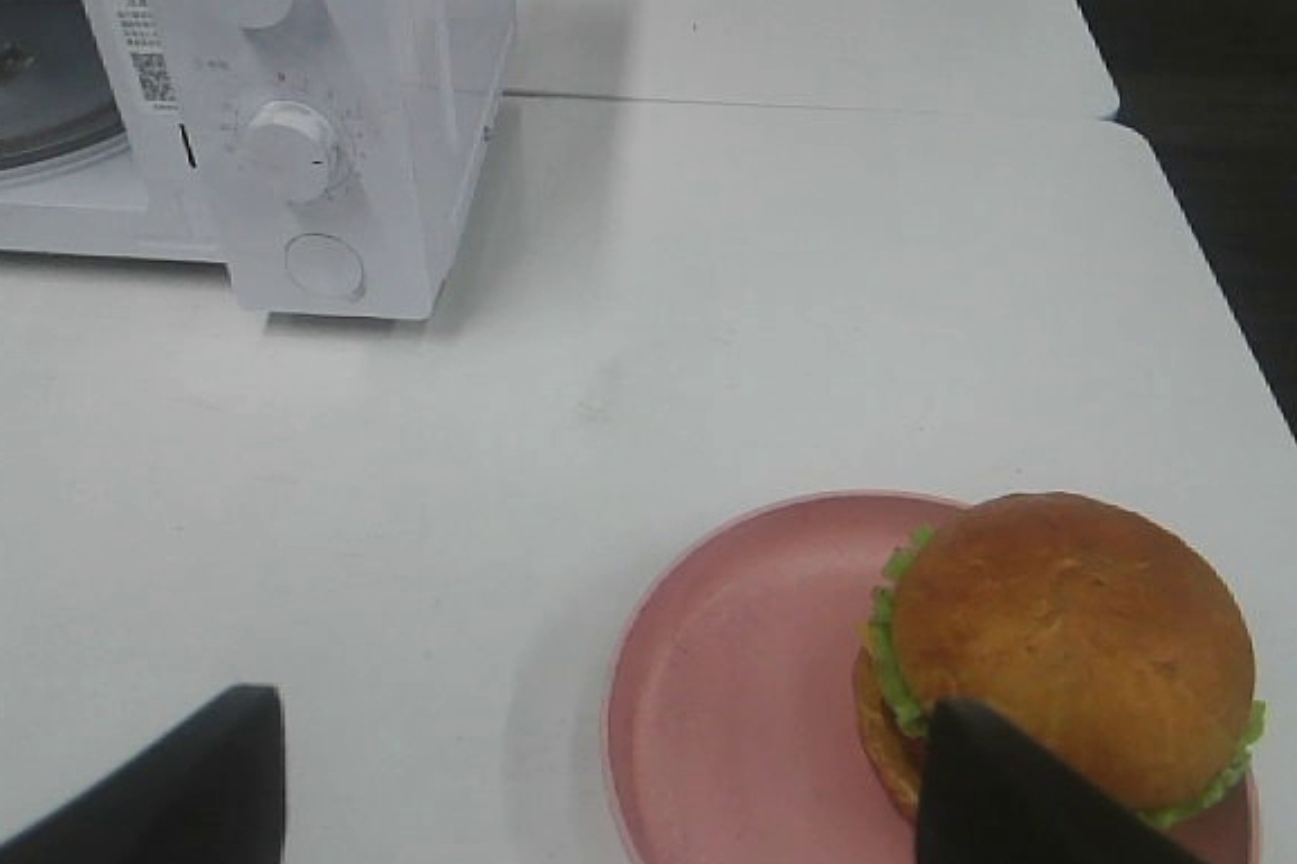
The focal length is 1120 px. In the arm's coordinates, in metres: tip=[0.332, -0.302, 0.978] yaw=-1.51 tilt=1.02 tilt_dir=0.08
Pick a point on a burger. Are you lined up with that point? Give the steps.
Burger: pixel (1064, 654)
Spot straight below the gripper: below the picture
Gap right in the picture ≈ 0.113 m
Gap up in the picture ≈ 0.088 m
Picture right, in the arm's axes = (cos(yaw), sin(yaw)) = (cos(-1.51), sin(-1.51)) = (0.061, -0.998)
Picture up, in the arm's axes = (-sin(yaw), cos(yaw)) = (0.998, 0.061)
Move = gap right × picture right + gap up × picture up = 0.113 × (0.061, -0.998) + 0.088 × (0.998, 0.061) = (0.095, -0.107) m
Target = tip + move = (0.332, -0.302) + (0.095, -0.107) = (0.427, -0.409) m
Distance to move = √(0.095² + (-0.107)²) = 0.143 m
Lined up (within 0.02 m)? 0.143 ≥ 0.02, so no
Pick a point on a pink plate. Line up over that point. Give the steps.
Pink plate: pixel (728, 766)
Spot straight below the gripper: below the picture
Gap right in the picture ≈ 0.038 m
Gap up in the picture ≈ 0.106 m
Picture right, in the arm's axes = (cos(yaw), sin(yaw)) = (cos(-1.51), sin(-1.51)) = (0.061, -0.998)
Picture up, in the arm's axes = (-sin(yaw), cos(yaw)) = (0.998, 0.061)
Move = gap right × picture right + gap up × picture up = 0.038 × (0.061, -0.998) + 0.106 × (0.998, 0.061) = (0.108, -0.031) m
Target = tip + move = (0.332, -0.302) + (0.108, -0.031) = (0.440, -0.333) m
Distance to move = √(0.108² + (-0.031)²) = 0.112 m
Lined up before the move (within 0.02 m)? 0.112 ≥ 0.02, so no
